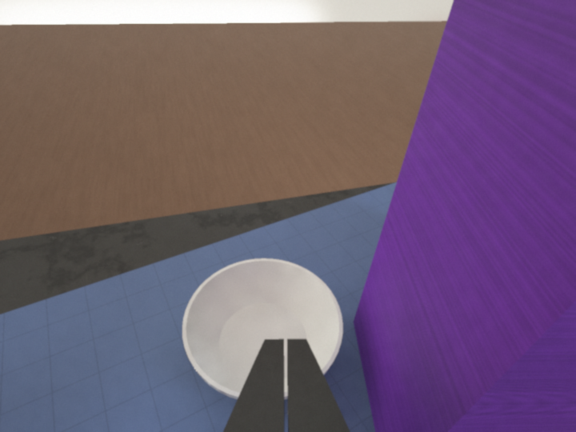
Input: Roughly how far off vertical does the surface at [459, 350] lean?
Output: About 0 degrees.
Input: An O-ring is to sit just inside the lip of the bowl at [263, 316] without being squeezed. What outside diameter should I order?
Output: About 0.079 m.
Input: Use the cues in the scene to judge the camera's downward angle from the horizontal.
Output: About 40 degrees.
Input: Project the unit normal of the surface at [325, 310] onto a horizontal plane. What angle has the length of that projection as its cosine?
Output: About 30 degrees.
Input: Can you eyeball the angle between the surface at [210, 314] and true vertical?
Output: About 43 degrees.
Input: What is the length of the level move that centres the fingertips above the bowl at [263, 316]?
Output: About 0.041 m.
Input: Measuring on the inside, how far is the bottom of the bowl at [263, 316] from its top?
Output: About 0.022 m.
